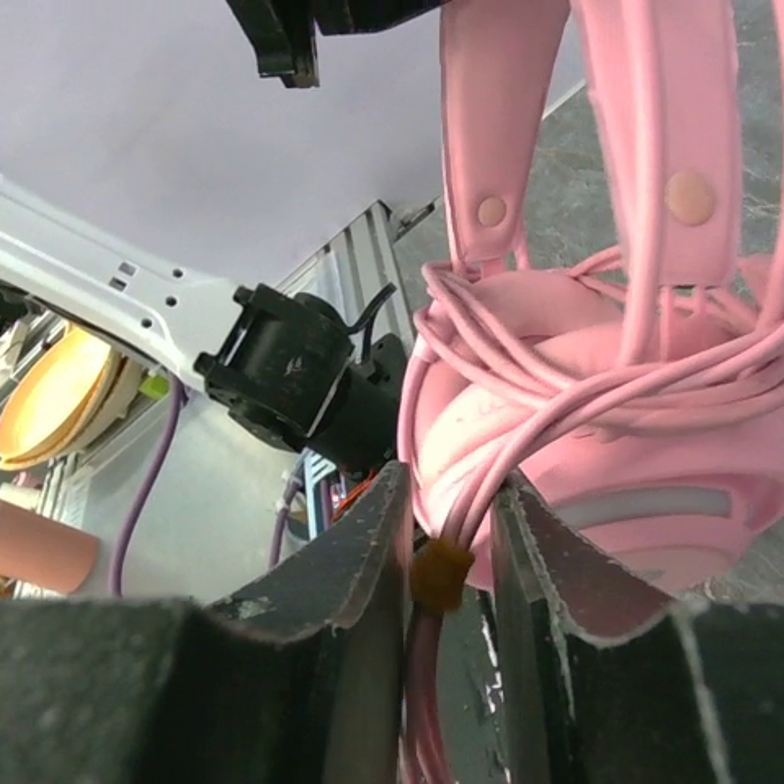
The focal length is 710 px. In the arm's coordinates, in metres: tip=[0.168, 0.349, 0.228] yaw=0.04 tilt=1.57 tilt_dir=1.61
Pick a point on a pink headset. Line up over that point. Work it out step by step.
Pink headset: at (618, 387)
Spot straight below the gripper: (766, 708)
Offset right in the picture ≈ 0.037 m (measured parallel to the ground, though from here the point appears left of the landing spot)
Offset up in the picture ≈ 0.010 m
Picture right, in the arm's axes = (cos(yaw), sin(yaw)) = (cos(0.04), sin(0.04)) = (0.999, 0.040)
Picture up, in the arm's axes = (-sin(yaw), cos(yaw)) = (-0.040, 0.999)
Move = offset right × picture right + offset up × picture up = 0.037 × (0.999, 0.040) + 0.010 × (-0.040, 0.999) = (0.037, 0.011) m
Goal = tip + move = (0.168, 0.349) + (0.037, 0.011) = (0.205, 0.360) m
Length of the move = √(0.037² + 0.011²) = 0.039 m
Lined up already (within 0.02 m)? 0.039 ≥ 0.02, so no
